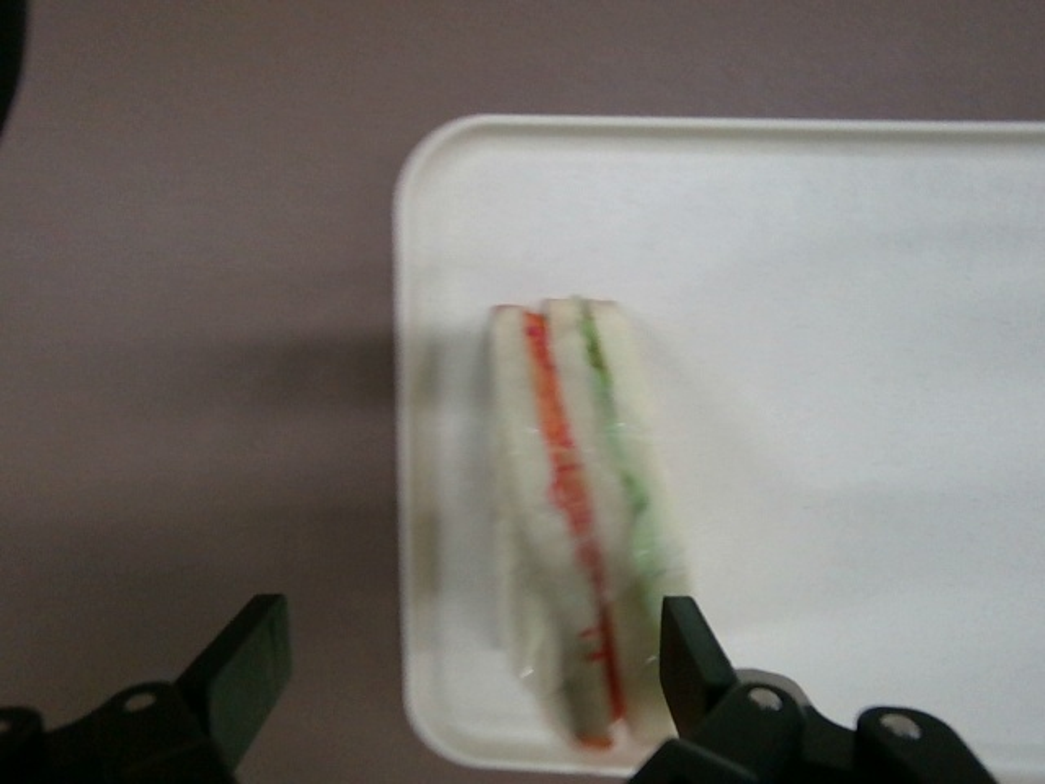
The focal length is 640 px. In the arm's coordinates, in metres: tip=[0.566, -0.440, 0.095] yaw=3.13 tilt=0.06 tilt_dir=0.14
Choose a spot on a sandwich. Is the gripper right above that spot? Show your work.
Sandwich: pixel (572, 489)
Going straight down, the gripper lands at: (497, 536)
Gap right in the picture ≈ 0.025 m
Gap up in the picture ≈ 0.019 m
Picture right, in the arm's axes = (cos(yaw), sin(yaw)) = (cos(3.13), sin(3.13)) = (-1.000, 0.012)
Picture up, in the arm's axes = (-sin(yaw), cos(yaw)) = (-0.012, -1.000)
Move = gap right · picture right + gap up · picture up = 0.025 · (-1.000, 0.012) + 0.019 · (-0.012, -1.000) = (-0.025, -0.019) m
Target = tip + move = (0.566, -0.440) + (-0.025, -0.019) = (0.541, -0.459) m
Length of the move = √((-0.025)² + (-0.019)²) = 0.031 m
Lined up (within 0.02 m)? 0.031 ≥ 0.02, so no
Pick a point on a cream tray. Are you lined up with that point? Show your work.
Cream tray: pixel (848, 327)
Going straight down, the gripper lands at: (497, 536)
Gap right in the picture ≈ 0.130 m
Gap up in the picture ≈ 0.065 m
Picture right, in the arm's axes = (cos(yaw), sin(yaw)) = (cos(3.13), sin(3.13)) = (-1.000, 0.012)
Picture up, in the arm's axes = (-sin(yaw), cos(yaw)) = (-0.012, -1.000)
Move = gap right · picture right + gap up · picture up = 0.130 · (-1.000, 0.012) + 0.065 · (-0.012, -1.000) = (-0.131, -0.063) m
Target = tip + move = (0.566, -0.440) + (-0.131, -0.063) = (0.435, -0.503) m
Length of the move = √((-0.131)² + (-0.063)²) = 0.145 m
Lined up (within 0.02 m)? 0.145 ≥ 0.02, so no
